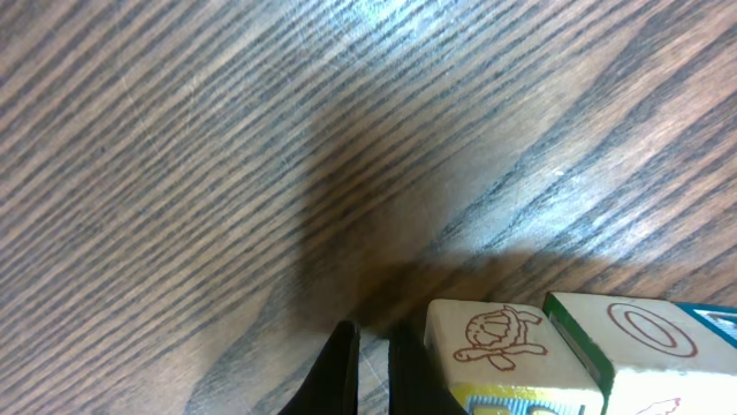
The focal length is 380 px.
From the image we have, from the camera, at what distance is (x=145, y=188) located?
9.3 cm

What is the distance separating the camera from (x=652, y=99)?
0.082 meters

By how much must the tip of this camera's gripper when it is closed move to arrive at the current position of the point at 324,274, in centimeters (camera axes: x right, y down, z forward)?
(-1.1, -1.6, 0.3)

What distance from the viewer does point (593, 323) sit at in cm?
8.2

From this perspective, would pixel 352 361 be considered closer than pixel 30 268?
Yes

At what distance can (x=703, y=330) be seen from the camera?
0.271 ft

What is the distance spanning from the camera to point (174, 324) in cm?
10.4

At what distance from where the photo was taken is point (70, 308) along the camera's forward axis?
10.4cm

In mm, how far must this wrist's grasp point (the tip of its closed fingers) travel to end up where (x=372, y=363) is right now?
14

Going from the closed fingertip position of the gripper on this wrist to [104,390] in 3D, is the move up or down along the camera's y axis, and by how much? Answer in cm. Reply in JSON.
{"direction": "down", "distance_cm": 2.1}

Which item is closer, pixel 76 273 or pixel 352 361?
pixel 352 361

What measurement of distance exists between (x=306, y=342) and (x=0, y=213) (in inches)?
3.43

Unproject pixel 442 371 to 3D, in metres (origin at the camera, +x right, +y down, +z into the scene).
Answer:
(0.014, 0.032, 0.074)

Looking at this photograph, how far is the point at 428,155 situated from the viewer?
0.288ft

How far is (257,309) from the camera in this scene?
10.2cm

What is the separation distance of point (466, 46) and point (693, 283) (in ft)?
0.271

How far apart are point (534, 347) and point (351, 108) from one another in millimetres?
66

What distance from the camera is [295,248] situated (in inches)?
3.78

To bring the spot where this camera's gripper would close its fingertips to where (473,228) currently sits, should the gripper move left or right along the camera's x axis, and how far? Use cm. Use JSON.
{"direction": "right", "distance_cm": 2.7}

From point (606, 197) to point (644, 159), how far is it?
1.2cm

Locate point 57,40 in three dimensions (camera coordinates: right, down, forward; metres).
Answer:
(-0.071, -0.038, 0.084)

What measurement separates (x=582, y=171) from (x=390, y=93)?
4.8 cm

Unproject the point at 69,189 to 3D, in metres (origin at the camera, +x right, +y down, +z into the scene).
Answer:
(-0.076, -0.005, 0.094)

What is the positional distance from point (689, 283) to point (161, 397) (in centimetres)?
15.0
